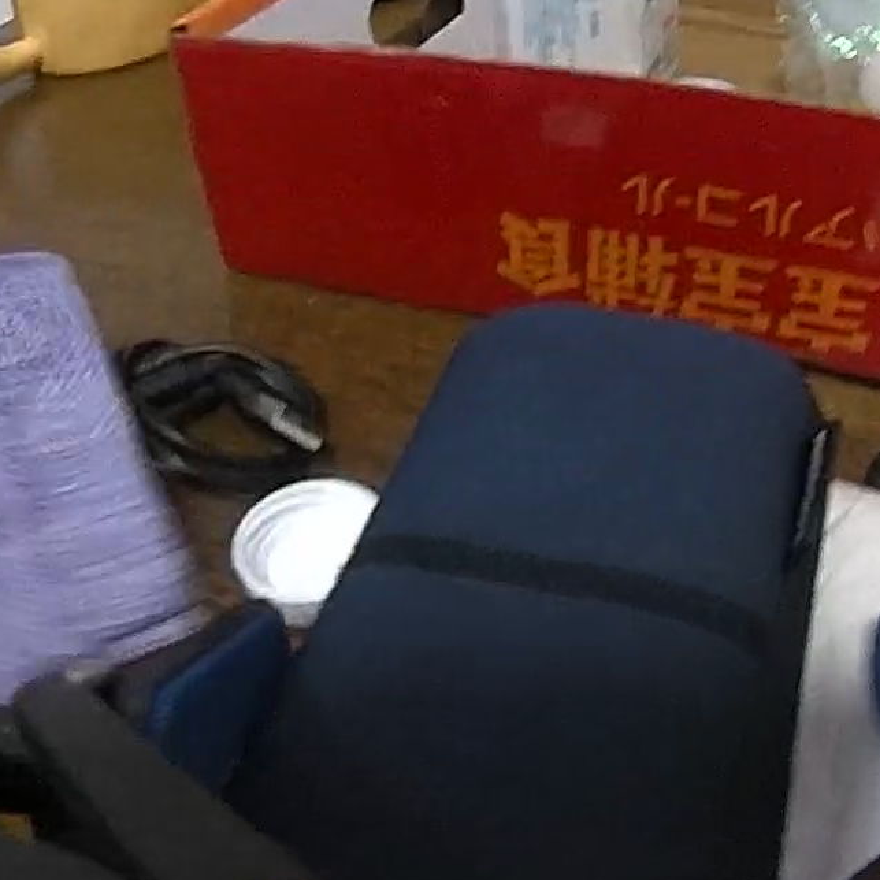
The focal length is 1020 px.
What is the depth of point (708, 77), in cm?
37.2
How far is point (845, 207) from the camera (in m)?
0.199
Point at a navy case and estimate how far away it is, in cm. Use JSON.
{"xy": [583, 552], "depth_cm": 13.3}
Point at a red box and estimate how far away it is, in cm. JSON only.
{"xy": [857, 263], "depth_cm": 20.6}
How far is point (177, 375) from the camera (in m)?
0.210
